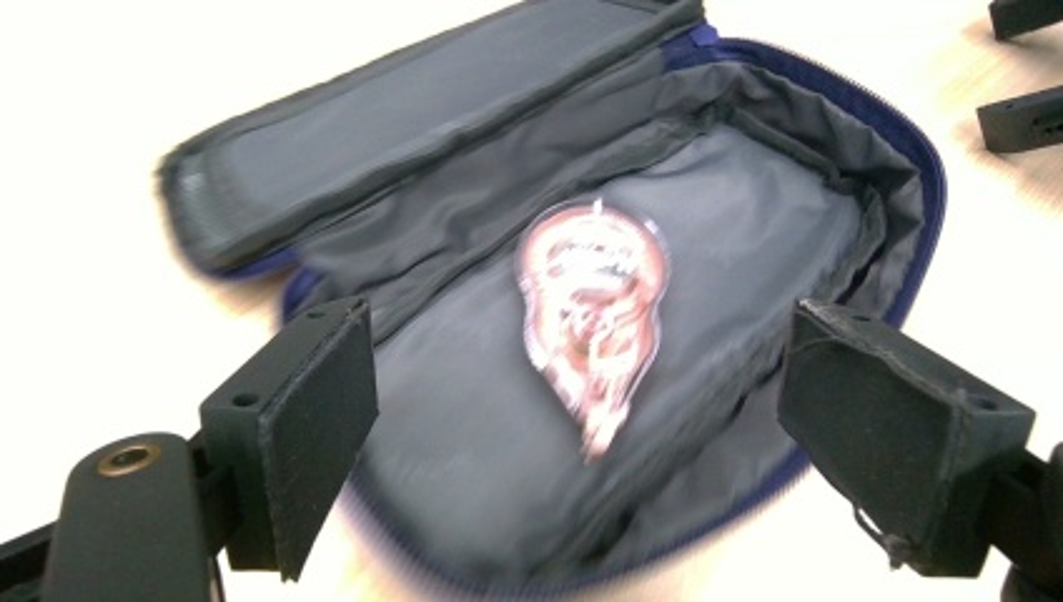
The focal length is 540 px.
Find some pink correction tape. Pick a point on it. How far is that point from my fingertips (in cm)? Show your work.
Where the fingertips would meet: at (581, 332), depth ≈ 11.2 cm
Pink correction tape: at (592, 257), depth ≈ 19.6 cm
Ahead = object depth - fingertip depth = 19.6 - 11.2 = 8.4 cm
Right of the fingertips ≈ 1.2 cm
Down from the fingertips ≈ -2.2 cm
Straight-line distance = √(ahead² + right² + down²) = √(8.4² + 1.2² + (-2.2)²) = 8.8 cm
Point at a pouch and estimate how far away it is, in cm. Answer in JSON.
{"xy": [377, 181], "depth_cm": 17.5}
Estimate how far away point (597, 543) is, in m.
0.152
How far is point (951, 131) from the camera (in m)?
0.255
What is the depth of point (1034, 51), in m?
0.289
